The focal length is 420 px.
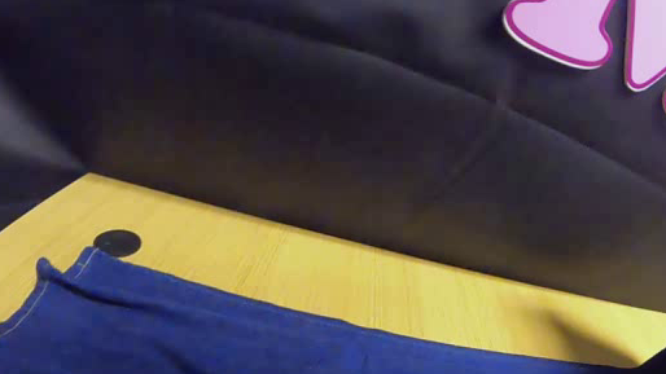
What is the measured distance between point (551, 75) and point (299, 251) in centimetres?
35.4

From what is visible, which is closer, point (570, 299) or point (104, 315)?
point (104, 315)

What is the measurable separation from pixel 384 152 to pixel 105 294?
0.313 meters

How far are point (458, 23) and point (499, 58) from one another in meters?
0.053

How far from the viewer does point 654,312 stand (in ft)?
1.740

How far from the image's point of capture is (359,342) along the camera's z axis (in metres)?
0.353

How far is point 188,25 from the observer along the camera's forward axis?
0.351 m

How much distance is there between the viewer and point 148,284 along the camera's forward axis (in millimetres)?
356

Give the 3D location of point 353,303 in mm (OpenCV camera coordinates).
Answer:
(19, 139, 421)

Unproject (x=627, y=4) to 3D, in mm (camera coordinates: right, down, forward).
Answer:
(255, -207, 277)

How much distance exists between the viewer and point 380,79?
0.369 m

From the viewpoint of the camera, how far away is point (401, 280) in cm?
48.1

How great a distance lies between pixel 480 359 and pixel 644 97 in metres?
0.352

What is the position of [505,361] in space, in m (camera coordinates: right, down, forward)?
(0.173, 0.201, 0.360)

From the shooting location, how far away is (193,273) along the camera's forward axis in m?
0.410

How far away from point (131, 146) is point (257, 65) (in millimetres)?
213

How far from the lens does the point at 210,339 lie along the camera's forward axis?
0.313 meters

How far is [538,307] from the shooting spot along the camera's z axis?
1.592 ft

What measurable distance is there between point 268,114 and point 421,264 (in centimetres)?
29.2

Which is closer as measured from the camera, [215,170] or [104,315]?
[104,315]

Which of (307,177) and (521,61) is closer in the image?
(521,61)
